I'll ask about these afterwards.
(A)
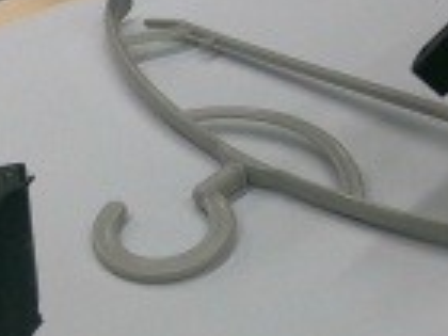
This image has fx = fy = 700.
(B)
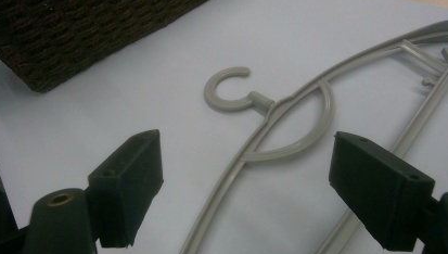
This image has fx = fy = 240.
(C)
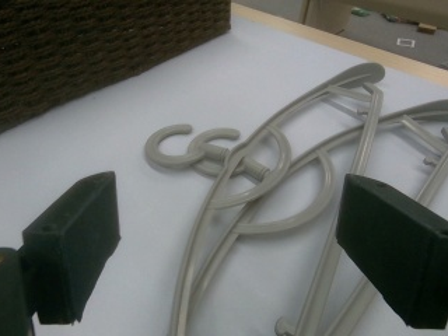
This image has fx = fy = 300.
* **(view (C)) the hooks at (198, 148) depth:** 28 centimetres
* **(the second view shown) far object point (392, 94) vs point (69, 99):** Point (69, 99)
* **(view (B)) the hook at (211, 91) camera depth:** 25 centimetres
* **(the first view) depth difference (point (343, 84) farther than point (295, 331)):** 14 centimetres
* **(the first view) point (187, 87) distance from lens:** 43 centimetres
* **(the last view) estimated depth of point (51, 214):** 7 centimetres
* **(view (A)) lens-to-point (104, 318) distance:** 27 centimetres
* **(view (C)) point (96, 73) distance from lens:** 34 centimetres
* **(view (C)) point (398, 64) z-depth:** 46 centimetres
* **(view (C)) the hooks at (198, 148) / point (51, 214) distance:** 22 centimetres
